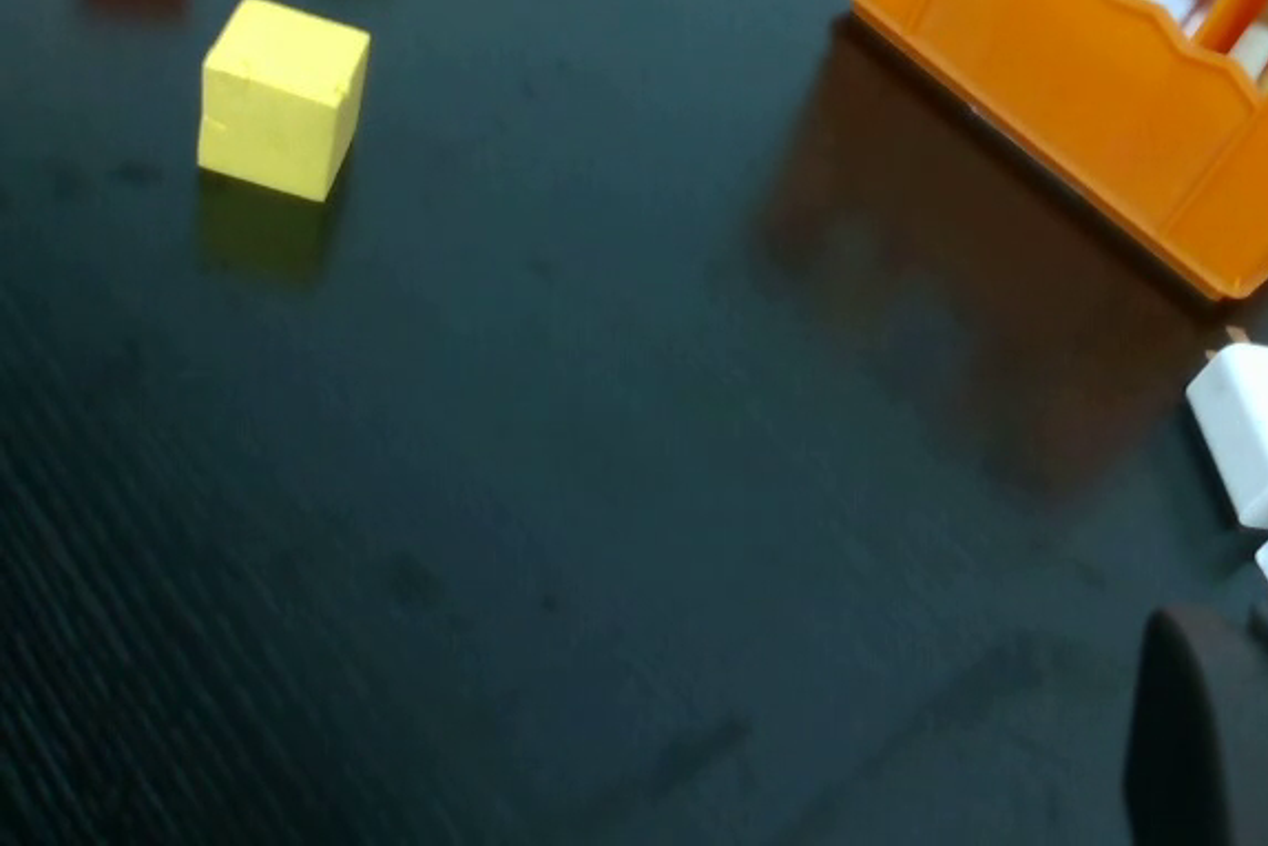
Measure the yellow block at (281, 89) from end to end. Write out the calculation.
True span ≈ 4.6 cm
Edge pixels: (254, 183), (303, 15)
Span in the image = √((303 − 254)² + (183 − 15)²) = 175 px
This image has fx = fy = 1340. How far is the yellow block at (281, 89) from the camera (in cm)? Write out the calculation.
Depth = focal length × true span / span in the image = 1340 × 4.6 / 175 = 35.2 cm
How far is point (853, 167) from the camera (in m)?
0.46
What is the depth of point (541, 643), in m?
0.30
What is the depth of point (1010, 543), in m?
0.37
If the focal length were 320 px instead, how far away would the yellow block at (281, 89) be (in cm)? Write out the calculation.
Depth = focal length × true span / span in the image = 320 × 4.6 / 175 = 8.4 cm
